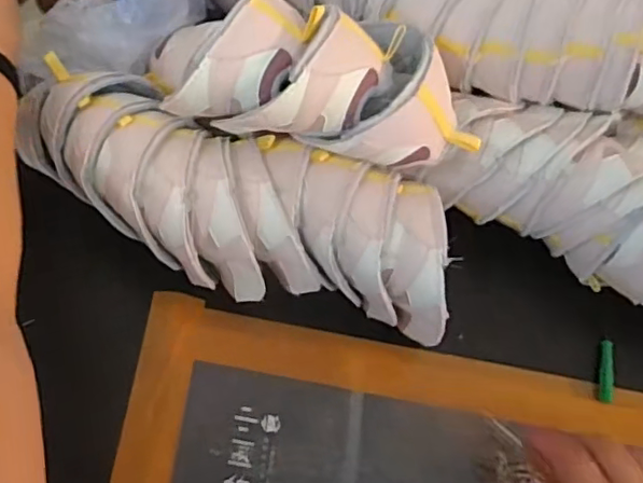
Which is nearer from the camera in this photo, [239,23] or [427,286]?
[239,23]

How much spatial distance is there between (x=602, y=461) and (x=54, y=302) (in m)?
0.445

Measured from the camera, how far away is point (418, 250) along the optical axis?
438 mm

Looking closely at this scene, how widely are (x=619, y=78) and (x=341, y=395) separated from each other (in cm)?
31.1

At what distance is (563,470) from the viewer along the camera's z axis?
1.404ft

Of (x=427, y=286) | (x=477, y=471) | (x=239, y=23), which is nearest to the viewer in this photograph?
(x=239, y=23)

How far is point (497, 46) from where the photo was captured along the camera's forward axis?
0.468 m

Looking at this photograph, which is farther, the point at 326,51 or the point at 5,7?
the point at 5,7

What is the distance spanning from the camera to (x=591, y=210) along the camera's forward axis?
0.507 meters

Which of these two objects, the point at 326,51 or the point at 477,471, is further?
the point at 477,471

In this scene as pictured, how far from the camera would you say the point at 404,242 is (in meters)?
0.441

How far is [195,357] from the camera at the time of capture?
1.581ft

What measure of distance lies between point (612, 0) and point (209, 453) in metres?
0.432

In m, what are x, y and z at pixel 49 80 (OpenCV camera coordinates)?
(-0.224, -0.132, 0.477)

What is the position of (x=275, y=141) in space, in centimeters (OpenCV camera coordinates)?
(-3.6, -7.4, 45.3)

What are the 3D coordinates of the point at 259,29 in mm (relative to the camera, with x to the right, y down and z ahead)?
(-41, -137, 392)

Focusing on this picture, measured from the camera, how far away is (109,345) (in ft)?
1.914

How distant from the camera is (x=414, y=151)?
1.433 feet

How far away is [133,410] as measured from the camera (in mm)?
456

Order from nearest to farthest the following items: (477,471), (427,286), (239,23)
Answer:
1. (239,23)
2. (427,286)
3. (477,471)

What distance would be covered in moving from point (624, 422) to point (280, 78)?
366mm

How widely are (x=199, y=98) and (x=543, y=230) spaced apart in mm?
308

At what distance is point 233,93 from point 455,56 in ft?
0.599
